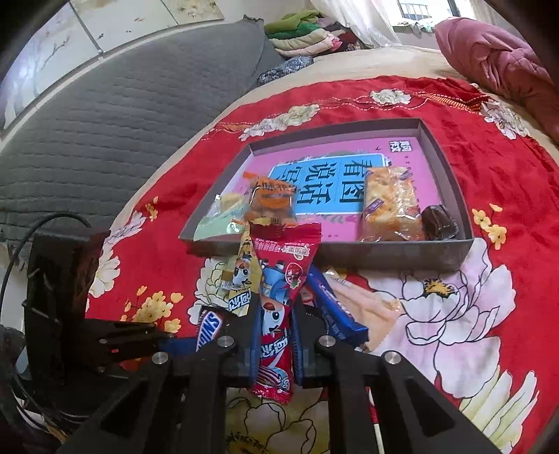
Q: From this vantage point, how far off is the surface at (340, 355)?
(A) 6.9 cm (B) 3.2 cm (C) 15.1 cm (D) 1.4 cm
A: (A) 6.9 cm
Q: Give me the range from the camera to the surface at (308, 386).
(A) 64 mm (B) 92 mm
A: (A) 64 mm
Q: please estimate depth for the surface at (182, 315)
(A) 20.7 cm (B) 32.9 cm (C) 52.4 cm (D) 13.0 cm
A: (A) 20.7 cm
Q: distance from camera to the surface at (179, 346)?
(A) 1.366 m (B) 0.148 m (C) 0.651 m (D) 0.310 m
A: (B) 0.148 m
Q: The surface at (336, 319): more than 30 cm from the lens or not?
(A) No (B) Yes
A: (A) No
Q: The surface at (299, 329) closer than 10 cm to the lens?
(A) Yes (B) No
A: (A) Yes
